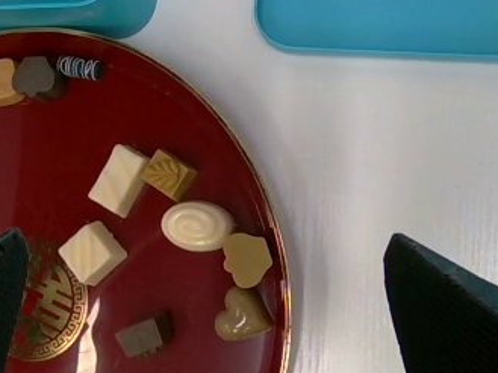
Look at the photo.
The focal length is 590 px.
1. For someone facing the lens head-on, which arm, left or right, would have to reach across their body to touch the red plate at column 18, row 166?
left
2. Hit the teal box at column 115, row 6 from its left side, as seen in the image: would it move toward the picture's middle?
yes
